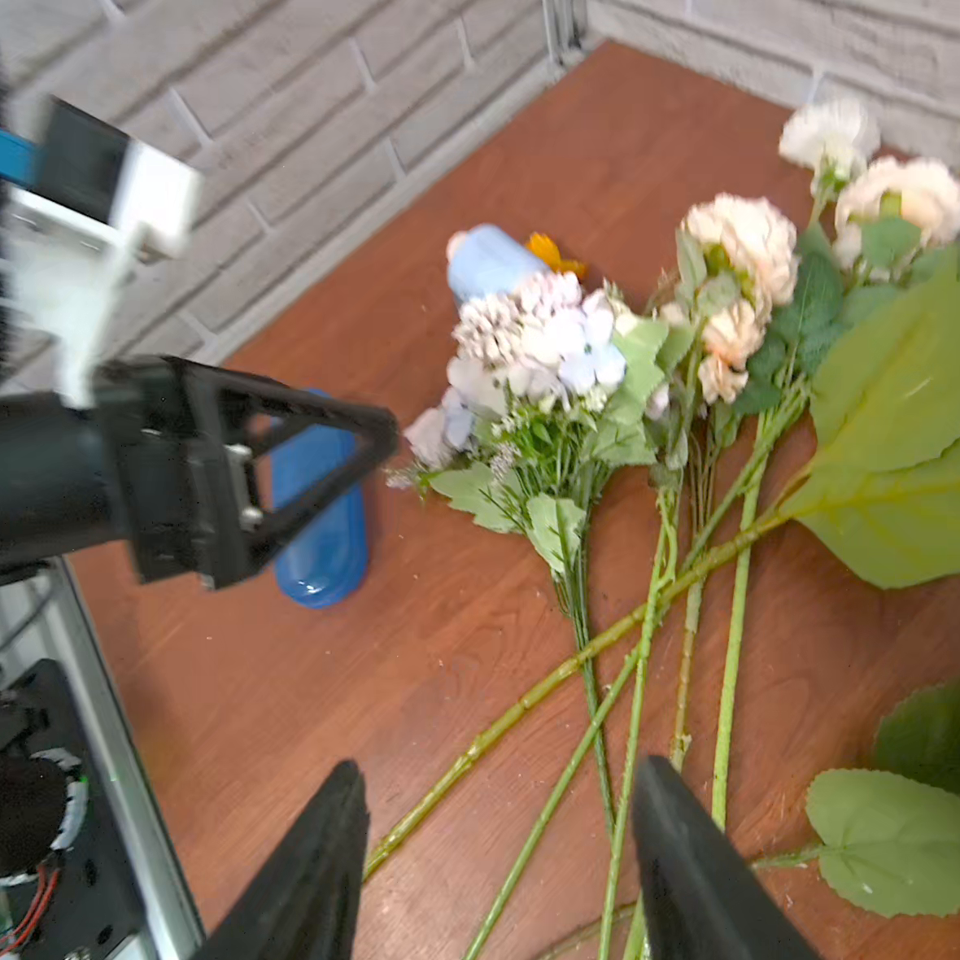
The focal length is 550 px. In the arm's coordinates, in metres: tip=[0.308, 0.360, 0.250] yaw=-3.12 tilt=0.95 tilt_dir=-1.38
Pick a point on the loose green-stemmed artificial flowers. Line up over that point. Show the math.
Loose green-stemmed artificial flowers: pixel (722, 373)
Going straight down, the gripper lands at: (592, 774)
Offset right in the picture: about 0.099 m
Offset up in the picture: about 0.201 m
Picture right, in the arm's axes = (cos(yaw), sin(yaw)) = (cos(-3.12), sin(-3.12)) = (-1.000, -0.022)
Picture up, in the arm's axes = (-sin(yaw), cos(yaw)) = (0.022, -1.000)
Move = offset right * picture right + offset up * picture up = 0.099 * (-1.000, -0.022) + 0.201 * (0.022, -1.000) = (-0.095, -0.203) m
Goal = tip + move = (0.308, 0.360) + (-0.095, -0.203) = (0.213, 0.157) m
Length of the move = sqrt((-0.095)^2 + (-0.203)^2) = 0.224 m
Lined up to begin with (within 0.02 m)? 0.224 >= 0.02, so no
